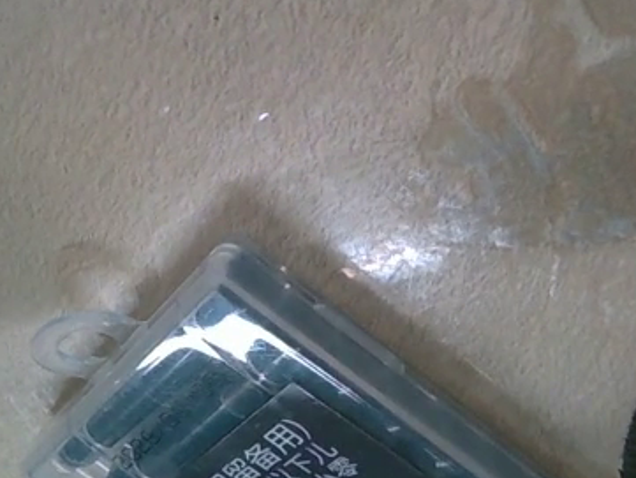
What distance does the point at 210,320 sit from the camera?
0.292 ft

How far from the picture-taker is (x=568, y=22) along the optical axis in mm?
67

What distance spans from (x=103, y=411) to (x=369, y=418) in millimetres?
39

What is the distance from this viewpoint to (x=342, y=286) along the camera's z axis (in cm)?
9.0

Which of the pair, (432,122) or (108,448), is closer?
(432,122)

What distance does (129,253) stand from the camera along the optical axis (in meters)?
0.092

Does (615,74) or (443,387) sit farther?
(443,387)

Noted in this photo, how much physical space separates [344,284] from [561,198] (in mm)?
29

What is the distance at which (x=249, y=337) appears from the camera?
0.293ft

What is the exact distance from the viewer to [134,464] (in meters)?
0.106

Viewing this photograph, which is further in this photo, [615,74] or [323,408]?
[323,408]

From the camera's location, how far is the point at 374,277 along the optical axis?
88 millimetres

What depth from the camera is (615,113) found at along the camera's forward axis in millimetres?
72

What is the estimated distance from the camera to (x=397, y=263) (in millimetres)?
87

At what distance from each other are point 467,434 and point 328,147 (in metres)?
0.045

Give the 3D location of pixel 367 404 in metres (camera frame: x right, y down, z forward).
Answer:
(0.006, 0.021, 0.092)

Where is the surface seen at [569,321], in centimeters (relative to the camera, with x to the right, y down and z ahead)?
(3.1, 1.0, 8.7)

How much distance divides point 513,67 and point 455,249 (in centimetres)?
2.3

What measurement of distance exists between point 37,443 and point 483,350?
2.84 inches

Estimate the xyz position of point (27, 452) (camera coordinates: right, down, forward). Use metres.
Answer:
(-0.050, 0.036, 0.119)
